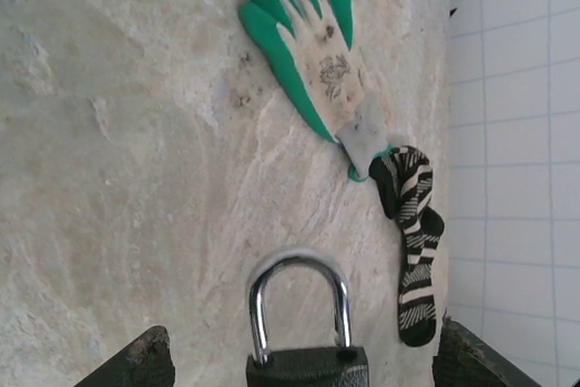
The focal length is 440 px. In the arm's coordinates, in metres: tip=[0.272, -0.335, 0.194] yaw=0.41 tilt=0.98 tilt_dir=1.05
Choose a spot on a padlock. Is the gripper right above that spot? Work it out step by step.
Padlock: pixel (294, 385)
Where the gripper would land: (18, 277)
Gap right in the image ≈ 0.010 m
Gap up in the image ≈ -0.013 m
Image right, in the arm's axes = (cos(yaw), sin(yaw)) = (cos(0.41), sin(0.41)) = (0.917, 0.399)
Image up, in the arm's axes = (-sin(yaw), cos(yaw)) = (-0.399, 0.917)
Move = gap right * image right + gap up * image up = 0.010 * (0.917, 0.399) + (-0.013) * (-0.399, 0.917) = (0.014, -0.008) m
Target = tip + move = (0.272, -0.335) + (0.014, -0.008) = (0.286, -0.343) m
Length of the move = sqrt(0.014^2 + (-0.008)^2) = 0.016 m
Lined up (within 0.02 m)? 0.016 < 0.02, so yes
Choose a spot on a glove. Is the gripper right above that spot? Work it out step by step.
Glove: pixel (299, 24)
Where the gripper would land: (18, 277)
Gap right in the image ≈ 0.183 m
Gap up in the image ≈ 0.179 m
Image right, in the arm's axes = (cos(yaw), sin(yaw)) = (cos(0.41), sin(0.41)) = (0.917, 0.399)
Image up, in the arm's axes = (-sin(yaw), cos(yaw)) = (-0.399, 0.917)
Move = gap right * image right + gap up * image up = 0.183 * (0.917, 0.399) + 0.179 * (-0.399, 0.917) = (0.096, 0.237) m
Target = tip + move = (0.272, -0.335) + (0.096, 0.237) = (0.368, -0.098) m
Length of the move = sqrt(0.096^2 + 0.237^2) = 0.256 m
Lined up (within 0.02 m)? 0.256 >= 0.02, so no
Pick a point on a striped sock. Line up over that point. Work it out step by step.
Striped sock: pixel (400, 173)
Where the gripper would land: (18, 277)
Gap right in the image ≈ 0.369 m
Gap up in the image ≈ 0.075 m
Image right, in the arm's axes = (cos(yaw), sin(yaw)) = (cos(0.41), sin(0.41)) = (0.917, 0.399)
Image up, in the arm's axes = (-sin(yaw), cos(yaw)) = (-0.399, 0.917)
Move = gap right * image right + gap up * image up = 0.369 * (0.917, 0.399) + 0.075 * (-0.399, 0.917) = (0.308, 0.216) m
Target = tip + move = (0.272, -0.335) + (0.308, 0.216) = (0.580, -0.119) m
Length of the move = sqrt(0.308^2 + 0.216^2) = 0.376 m
Already lined up (within 0.02 m)? 0.376 >= 0.02, so no
